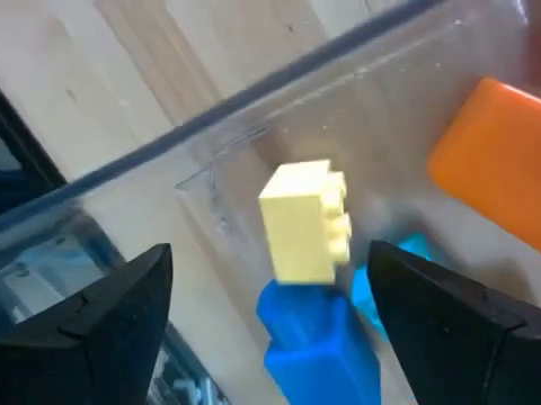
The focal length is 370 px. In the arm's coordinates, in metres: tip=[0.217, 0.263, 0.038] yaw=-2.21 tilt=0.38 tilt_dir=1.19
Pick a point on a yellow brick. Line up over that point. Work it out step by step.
Yellow brick: at (307, 223)
Spot straight below the gripper: (288, 245)
Offset right in the image: about 0.005 m
Offset up in the image: about 0.009 m
Image right, in the arm's axes = (cos(yaw), sin(yaw)) = (cos(-2.21), sin(-2.21)) = (-0.597, -0.803)
Image up, in the arm's axes = (-sin(yaw), cos(yaw)) = (0.803, -0.597)
Move = offset right * image right + offset up * image up = 0.005 * (-0.597, -0.803) + 0.009 * (0.803, -0.597) = (0.004, -0.009) m
New position = tip + move = (0.217, 0.263) + (0.004, -0.009) = (0.221, 0.254) m
Distance to move = sqrt(0.004^2 + (-0.009)^2) = 0.010 m
Already lined up (within 0.02 m)? 0.010 < 0.02, so yes
